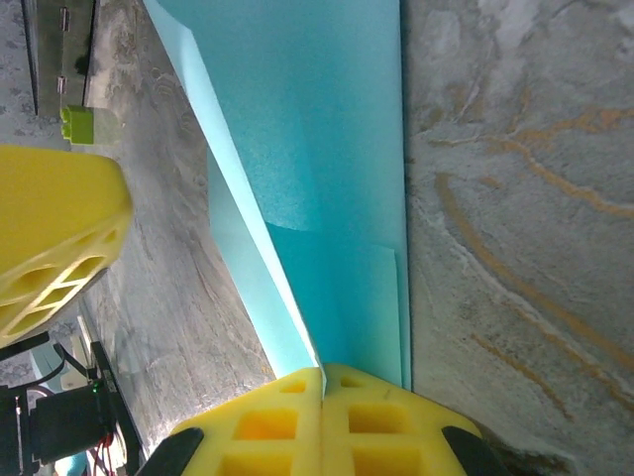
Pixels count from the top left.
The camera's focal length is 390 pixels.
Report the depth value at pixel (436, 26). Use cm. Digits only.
7.0
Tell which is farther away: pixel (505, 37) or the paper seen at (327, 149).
paper seen at (327, 149)
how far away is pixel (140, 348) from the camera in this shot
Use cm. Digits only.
29.1
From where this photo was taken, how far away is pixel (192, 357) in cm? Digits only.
19.3
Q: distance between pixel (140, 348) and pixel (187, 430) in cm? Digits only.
25.8
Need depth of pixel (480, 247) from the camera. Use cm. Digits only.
6.6
